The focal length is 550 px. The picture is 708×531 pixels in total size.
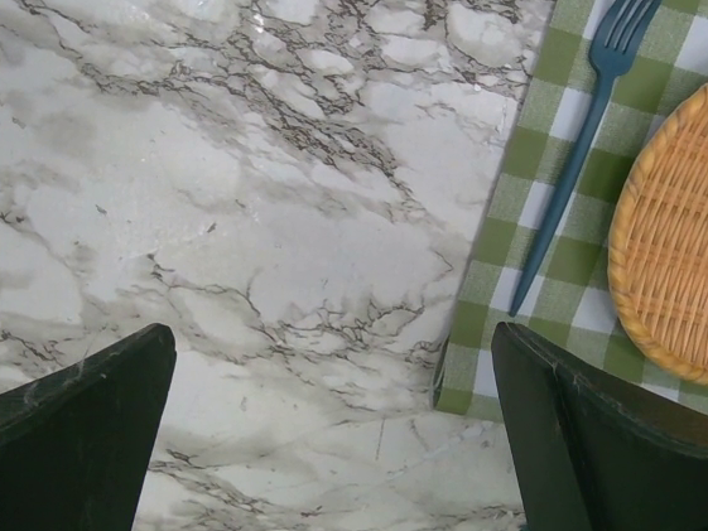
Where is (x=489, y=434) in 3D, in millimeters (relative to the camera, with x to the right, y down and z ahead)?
(82, 102, 329)

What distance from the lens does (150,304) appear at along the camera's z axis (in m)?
0.293

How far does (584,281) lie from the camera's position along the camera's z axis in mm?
299

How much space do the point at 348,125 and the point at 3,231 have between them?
18.3cm

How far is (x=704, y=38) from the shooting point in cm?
26.3

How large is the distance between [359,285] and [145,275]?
0.369 feet

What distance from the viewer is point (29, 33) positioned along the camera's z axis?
25.0 centimetres

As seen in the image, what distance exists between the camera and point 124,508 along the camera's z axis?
117 millimetres

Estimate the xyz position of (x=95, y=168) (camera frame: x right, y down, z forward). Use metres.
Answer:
(-0.128, -0.048, 0.270)

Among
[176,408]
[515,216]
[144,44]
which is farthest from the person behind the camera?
[176,408]

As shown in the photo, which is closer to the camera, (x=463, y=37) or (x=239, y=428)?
(x=463, y=37)

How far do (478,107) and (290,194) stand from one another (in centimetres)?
10.4

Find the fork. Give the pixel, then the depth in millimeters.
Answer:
[579, 160], 270 millimeters

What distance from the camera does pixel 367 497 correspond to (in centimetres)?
33.9

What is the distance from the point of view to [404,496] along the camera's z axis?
340 mm

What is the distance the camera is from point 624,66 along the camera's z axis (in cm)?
26.2

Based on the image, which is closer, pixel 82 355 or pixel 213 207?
pixel 213 207

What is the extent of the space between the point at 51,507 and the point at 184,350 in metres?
0.218
